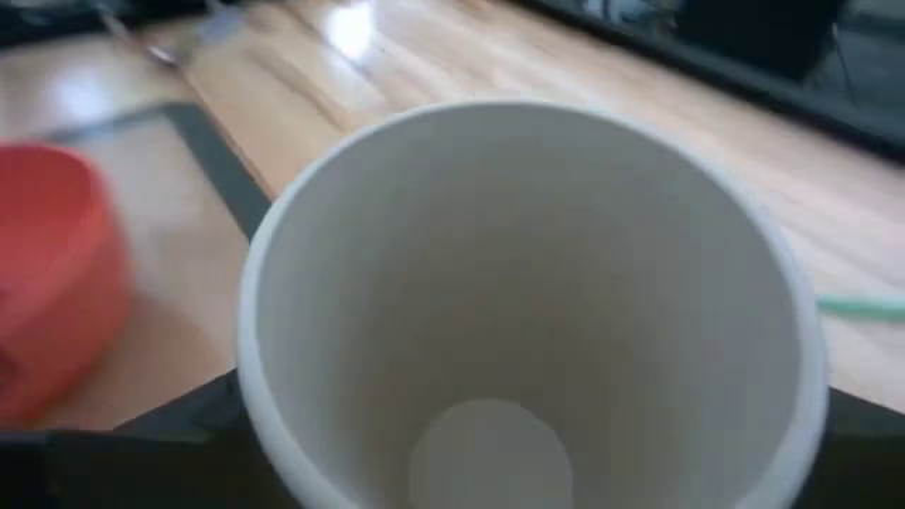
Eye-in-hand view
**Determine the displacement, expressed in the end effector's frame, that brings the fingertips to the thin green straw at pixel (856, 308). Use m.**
Using the gripper's own axes, the move from the fingertips to the thin green straw at pixel (856, 308) is 0.218 m to the right, 0.061 m down and 0.134 m forward.

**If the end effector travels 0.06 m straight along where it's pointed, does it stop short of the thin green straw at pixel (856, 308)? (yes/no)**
yes

